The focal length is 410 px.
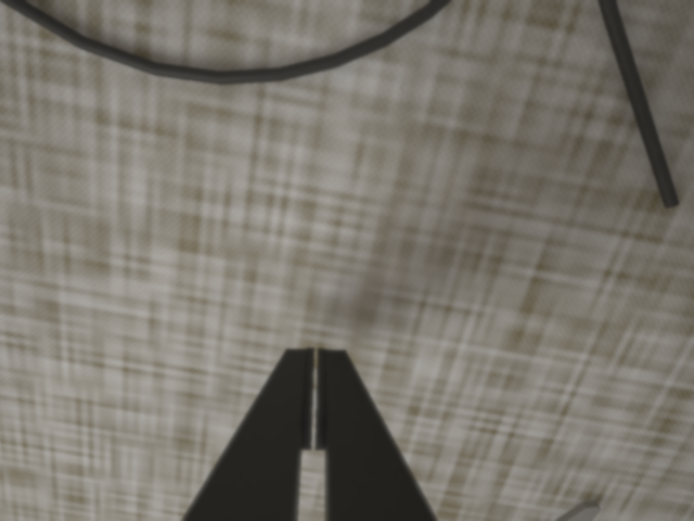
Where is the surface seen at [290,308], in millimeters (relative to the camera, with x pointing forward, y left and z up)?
(128, 18, -15)

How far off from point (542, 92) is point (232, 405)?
0.133 metres

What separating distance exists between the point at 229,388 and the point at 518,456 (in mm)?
104

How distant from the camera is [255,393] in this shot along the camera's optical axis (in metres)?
0.139

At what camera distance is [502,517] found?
0.159 metres

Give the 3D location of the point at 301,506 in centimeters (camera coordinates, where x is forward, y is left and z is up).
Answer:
(15.7, 1.8, -9.4)

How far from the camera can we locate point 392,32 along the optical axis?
0.329 ft

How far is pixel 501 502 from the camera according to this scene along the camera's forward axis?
0.157 meters

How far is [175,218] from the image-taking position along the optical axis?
11.8 centimetres

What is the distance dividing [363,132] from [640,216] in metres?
0.081

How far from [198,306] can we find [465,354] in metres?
0.086

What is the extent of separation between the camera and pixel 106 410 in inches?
5.54

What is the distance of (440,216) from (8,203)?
0.412ft

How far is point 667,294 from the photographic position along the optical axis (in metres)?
0.129

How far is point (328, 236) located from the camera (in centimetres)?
12.1

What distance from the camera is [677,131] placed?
113 millimetres

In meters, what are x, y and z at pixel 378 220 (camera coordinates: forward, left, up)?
(0.119, -0.009, 0.011)
